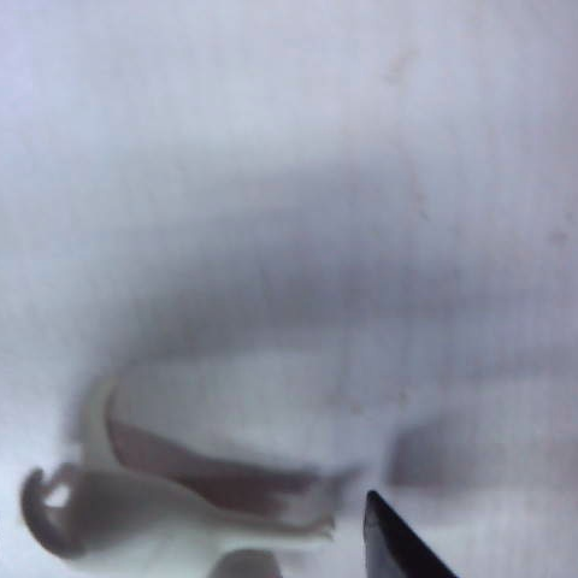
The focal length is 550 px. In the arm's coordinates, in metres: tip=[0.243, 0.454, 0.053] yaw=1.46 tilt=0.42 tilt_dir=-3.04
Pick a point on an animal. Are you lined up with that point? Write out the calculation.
Animal: pixel (154, 512)
Going straight down, the gripper lands at: (197, 457)
Offset right in the image ≈ -0.007 m
Offset up in the image ≈ -0.007 m
Image right, in the arm's axes = (cos(yaw), sin(yaw)) = (cos(1.46), sin(1.46)) = (0.111, 0.994)
Image up, in the arm's axes = (-sin(yaw), cos(yaw)) = (-0.994, 0.111)
Move = offset right · image right + offset up · image up = -0.007 · (0.111, 0.994) + (-0.007) · (-0.994, 0.111) = (0.006, -0.008) m
Goal = tip + move = (0.243, 0.454) + (0.006, -0.008) = (0.249, 0.446) m
Length of the move = √(0.006² + (-0.008)²) = 0.010 m
Lined up (within 0.02 m)? 0.010 < 0.02, so yes
